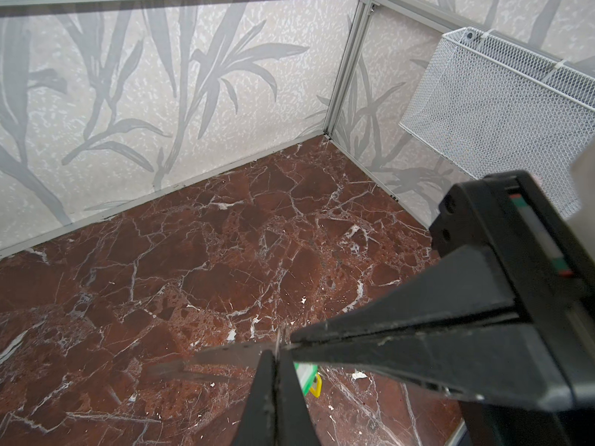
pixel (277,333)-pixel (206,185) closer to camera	pixel (277,333)
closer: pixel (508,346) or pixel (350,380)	pixel (508,346)
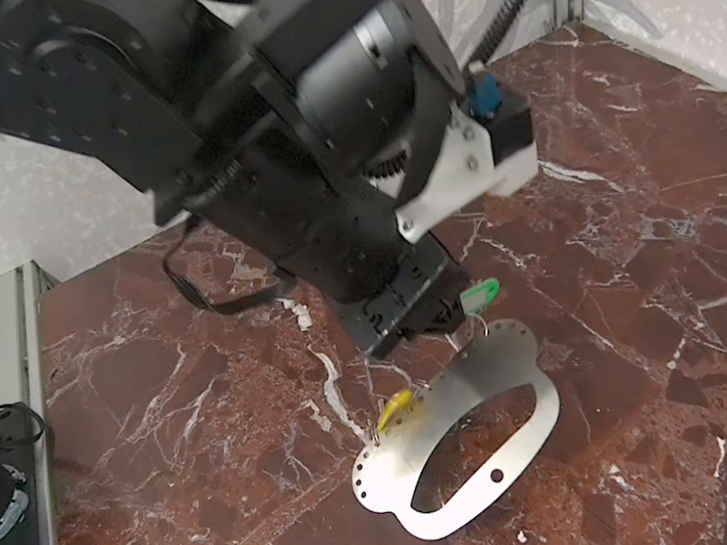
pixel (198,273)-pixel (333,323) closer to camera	pixel (333,323)
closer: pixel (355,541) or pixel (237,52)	pixel (237,52)
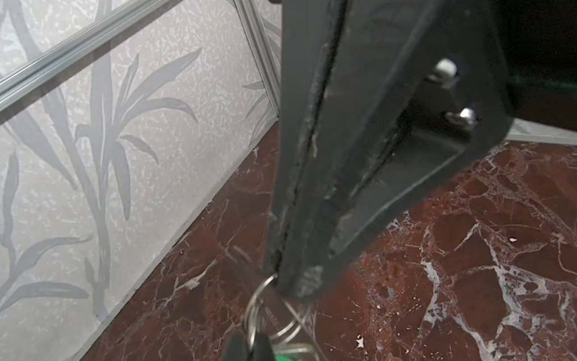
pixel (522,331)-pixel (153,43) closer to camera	pixel (522,331)
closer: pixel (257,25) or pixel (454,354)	pixel (454,354)
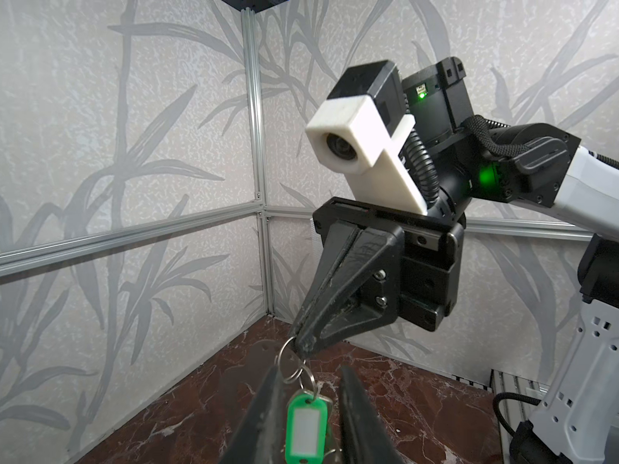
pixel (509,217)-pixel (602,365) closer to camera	pixel (602,365)
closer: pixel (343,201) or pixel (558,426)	pixel (343,201)
